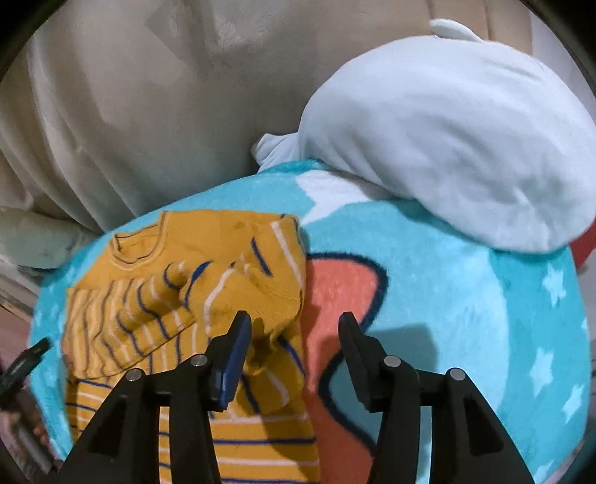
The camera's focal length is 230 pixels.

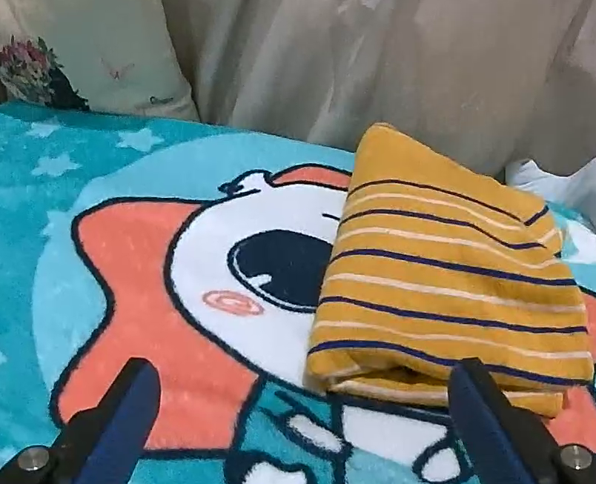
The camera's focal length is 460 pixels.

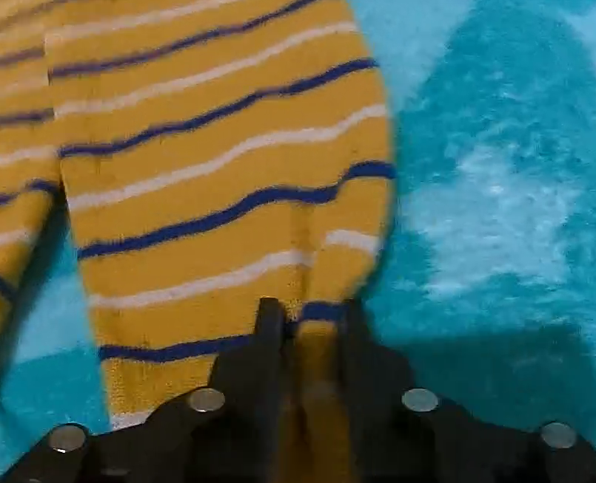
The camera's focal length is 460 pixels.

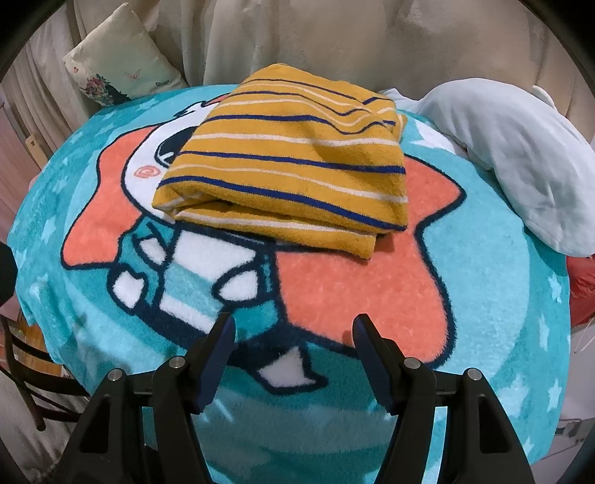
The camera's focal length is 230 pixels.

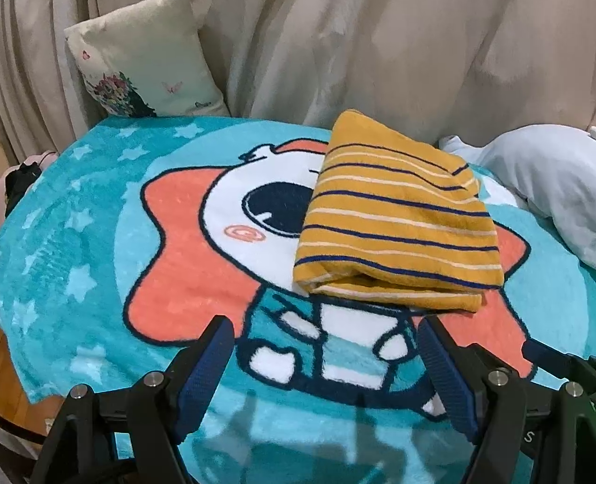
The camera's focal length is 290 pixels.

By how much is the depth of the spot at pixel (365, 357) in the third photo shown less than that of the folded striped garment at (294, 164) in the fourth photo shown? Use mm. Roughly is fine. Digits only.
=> 73
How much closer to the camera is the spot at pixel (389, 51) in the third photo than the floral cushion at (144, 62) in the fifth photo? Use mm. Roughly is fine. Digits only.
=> 196
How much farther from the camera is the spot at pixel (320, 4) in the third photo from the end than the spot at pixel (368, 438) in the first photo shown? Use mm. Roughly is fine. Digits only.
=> 45
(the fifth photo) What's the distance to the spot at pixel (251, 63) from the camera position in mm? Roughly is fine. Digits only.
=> 453
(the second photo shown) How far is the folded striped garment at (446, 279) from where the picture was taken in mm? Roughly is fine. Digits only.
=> 330
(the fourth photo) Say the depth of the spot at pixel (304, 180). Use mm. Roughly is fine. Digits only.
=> 163
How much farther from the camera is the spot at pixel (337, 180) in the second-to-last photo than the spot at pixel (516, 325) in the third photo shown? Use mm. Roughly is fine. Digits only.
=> 31
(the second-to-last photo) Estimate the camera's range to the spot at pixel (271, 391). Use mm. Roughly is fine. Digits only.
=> 135
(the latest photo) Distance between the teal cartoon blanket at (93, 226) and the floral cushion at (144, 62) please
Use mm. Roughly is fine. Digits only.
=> 286
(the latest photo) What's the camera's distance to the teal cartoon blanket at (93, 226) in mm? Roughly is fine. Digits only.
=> 330
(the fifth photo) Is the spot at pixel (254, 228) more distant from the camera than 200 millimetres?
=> Yes.
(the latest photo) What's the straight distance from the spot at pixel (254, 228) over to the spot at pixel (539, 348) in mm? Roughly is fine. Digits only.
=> 315
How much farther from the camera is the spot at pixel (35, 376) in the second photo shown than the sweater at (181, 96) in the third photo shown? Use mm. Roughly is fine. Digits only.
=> 119
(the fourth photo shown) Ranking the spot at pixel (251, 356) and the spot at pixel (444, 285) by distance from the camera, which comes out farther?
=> spot at pixel (444, 285)
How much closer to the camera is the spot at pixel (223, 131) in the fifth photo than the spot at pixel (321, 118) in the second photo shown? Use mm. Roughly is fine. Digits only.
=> 105
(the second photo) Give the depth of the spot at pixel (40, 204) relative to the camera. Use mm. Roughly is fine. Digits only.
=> 427
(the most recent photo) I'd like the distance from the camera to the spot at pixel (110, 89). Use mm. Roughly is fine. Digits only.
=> 428
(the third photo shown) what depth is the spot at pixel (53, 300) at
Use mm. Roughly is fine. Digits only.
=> 167
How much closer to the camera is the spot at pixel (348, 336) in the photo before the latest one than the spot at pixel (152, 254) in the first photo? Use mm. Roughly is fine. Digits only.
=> 103
